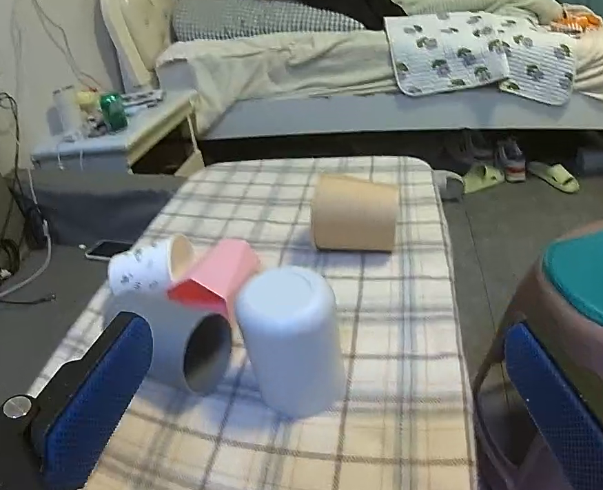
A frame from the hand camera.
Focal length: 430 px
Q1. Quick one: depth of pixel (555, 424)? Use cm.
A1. About 7.6 centimeters.

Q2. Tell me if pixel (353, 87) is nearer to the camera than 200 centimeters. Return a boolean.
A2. True

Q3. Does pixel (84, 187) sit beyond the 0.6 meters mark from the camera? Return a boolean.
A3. True

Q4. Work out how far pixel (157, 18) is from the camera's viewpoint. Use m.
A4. About 1.492 meters.

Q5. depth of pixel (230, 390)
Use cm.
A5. About 33.9 centimeters.

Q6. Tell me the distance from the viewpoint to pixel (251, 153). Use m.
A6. About 1.684 meters.

